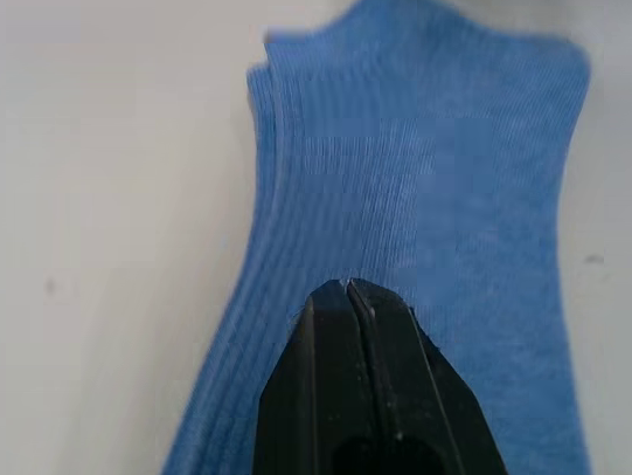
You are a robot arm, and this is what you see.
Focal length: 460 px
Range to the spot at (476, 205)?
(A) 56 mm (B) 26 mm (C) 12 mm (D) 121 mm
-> D
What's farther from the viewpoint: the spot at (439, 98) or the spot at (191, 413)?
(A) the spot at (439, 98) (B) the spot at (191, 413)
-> A
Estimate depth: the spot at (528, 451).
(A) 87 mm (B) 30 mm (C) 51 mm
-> A
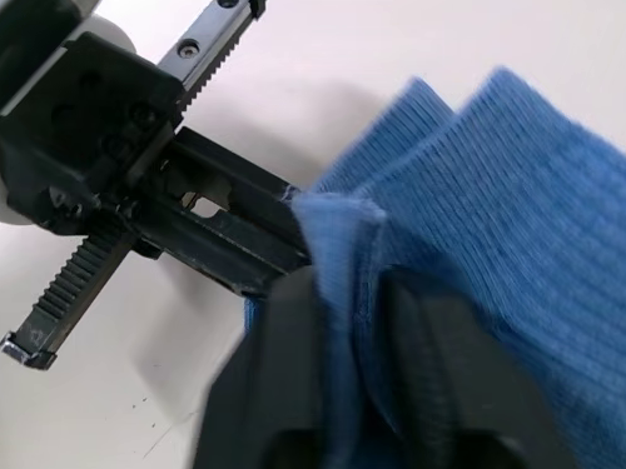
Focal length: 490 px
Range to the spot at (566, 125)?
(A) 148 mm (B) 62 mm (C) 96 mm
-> C
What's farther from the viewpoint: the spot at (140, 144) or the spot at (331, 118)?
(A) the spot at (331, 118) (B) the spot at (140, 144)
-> A
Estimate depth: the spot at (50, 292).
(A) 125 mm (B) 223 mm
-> A
